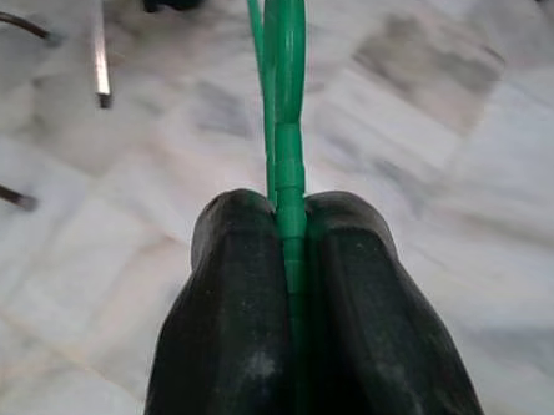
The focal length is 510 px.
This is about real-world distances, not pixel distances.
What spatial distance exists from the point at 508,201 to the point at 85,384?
2.688ft

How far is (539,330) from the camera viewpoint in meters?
0.863

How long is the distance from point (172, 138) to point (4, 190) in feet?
1.081

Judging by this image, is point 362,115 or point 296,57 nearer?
point 296,57

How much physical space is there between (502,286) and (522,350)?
0.108 metres

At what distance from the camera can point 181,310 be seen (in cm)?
6.7

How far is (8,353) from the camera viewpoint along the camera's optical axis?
30.79 inches

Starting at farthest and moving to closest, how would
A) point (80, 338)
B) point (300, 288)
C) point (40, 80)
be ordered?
1. point (40, 80)
2. point (80, 338)
3. point (300, 288)

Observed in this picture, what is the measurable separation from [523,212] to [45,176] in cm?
91.4

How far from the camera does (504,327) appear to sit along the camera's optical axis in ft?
2.825

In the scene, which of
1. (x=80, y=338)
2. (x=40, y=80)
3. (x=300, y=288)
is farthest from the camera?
(x=40, y=80)

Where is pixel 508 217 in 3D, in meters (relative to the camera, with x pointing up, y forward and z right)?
(-0.017, 0.969, 0.434)

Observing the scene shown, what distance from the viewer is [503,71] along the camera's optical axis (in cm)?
120.6

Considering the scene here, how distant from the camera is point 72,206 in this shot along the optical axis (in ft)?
3.004

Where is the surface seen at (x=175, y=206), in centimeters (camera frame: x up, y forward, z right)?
(0.3, 93.1, -18.9)

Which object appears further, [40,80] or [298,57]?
[40,80]

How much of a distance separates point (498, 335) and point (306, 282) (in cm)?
87.9

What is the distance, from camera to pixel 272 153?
0.335 feet

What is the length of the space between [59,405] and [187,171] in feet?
1.498

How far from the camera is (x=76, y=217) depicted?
90.4 cm

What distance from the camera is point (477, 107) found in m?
1.128

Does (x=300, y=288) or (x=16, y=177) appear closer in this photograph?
(x=300, y=288)

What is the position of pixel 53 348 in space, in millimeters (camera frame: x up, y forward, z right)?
(-223, 791, -355)
